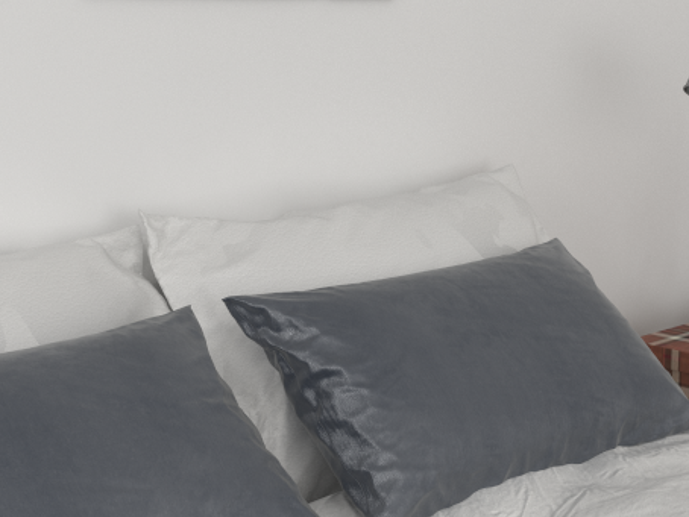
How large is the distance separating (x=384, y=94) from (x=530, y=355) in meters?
0.78

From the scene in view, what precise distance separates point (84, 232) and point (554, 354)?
855mm

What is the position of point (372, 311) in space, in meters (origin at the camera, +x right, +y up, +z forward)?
(0.05, -0.09, 2.24)

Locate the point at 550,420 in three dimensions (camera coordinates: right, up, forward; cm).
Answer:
(35, -28, 226)

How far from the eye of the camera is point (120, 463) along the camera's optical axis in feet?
5.94

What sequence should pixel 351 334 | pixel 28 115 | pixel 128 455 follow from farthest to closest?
pixel 28 115 → pixel 351 334 → pixel 128 455

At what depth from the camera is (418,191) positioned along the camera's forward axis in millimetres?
2826

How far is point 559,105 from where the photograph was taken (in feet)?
10.6

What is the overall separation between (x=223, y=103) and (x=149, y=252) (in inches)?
14.6

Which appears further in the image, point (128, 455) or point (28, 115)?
point (28, 115)

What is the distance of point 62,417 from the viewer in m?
1.83

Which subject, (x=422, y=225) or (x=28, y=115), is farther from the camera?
(x=422, y=225)

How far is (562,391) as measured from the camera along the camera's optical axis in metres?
2.30

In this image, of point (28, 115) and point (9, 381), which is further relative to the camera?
point (28, 115)

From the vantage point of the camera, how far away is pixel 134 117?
2.47m

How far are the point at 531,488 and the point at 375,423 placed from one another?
0.31 meters

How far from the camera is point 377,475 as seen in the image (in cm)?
207

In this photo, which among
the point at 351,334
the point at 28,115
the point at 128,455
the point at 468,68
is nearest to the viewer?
the point at 128,455

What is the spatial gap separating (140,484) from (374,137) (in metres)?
1.23

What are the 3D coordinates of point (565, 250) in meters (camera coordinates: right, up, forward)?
(0.45, 0.02, 2.69)

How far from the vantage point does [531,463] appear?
2257mm

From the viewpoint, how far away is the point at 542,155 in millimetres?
3207

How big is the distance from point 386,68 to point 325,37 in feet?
0.58
